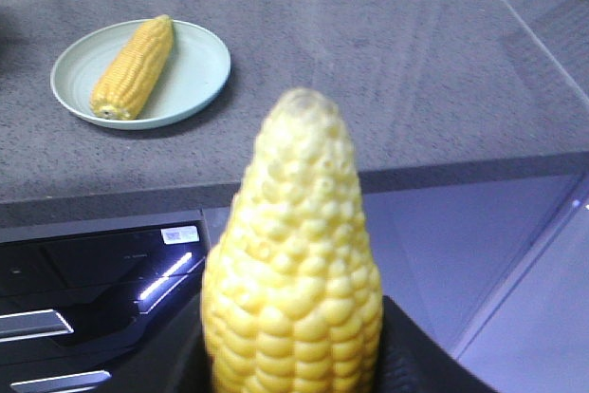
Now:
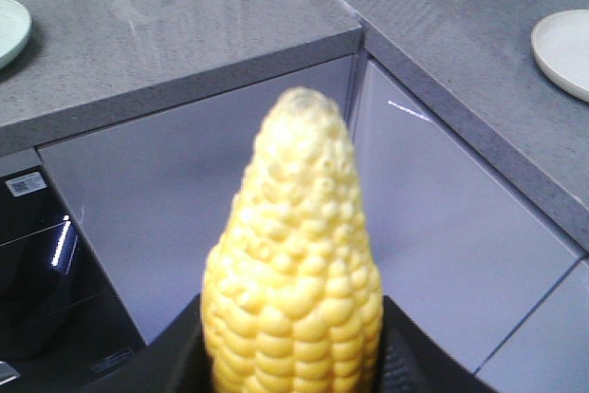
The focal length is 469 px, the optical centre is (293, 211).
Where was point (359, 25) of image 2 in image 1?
out of view
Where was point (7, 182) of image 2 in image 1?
[162, 230]
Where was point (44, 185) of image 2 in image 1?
[196, 239]
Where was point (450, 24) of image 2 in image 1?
out of view
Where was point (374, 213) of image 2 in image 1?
[539, 343]
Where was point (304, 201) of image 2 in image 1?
moved
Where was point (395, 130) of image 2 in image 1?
out of view
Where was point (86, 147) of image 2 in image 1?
hidden
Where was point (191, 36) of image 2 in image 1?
[394, 115]
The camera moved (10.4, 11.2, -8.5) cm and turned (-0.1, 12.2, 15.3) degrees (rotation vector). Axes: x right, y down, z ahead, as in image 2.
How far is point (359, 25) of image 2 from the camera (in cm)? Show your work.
In image 1: out of view, so can't triangulate
Estimated depth ~ 64.8 cm
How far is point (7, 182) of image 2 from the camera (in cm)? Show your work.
In image 1: (162, 230)
Lens distortion: small
With the camera's turn undone = (162, 230) rotated by (0.1, -12.2, -15.3) degrees = (58, 282)
Disparity in y = 282 - 182 = 100 px
Pixels from centre = 282 - 211 = 71 px
Depth = (focal length * move down - pixels from centre * move ahead) / disparity = (469 * 11.2 - 71 * (-8.5)) / 100 = (5252.8 - (-603.5)) / 100 = 5856.3 / 100 = 58.6 cm
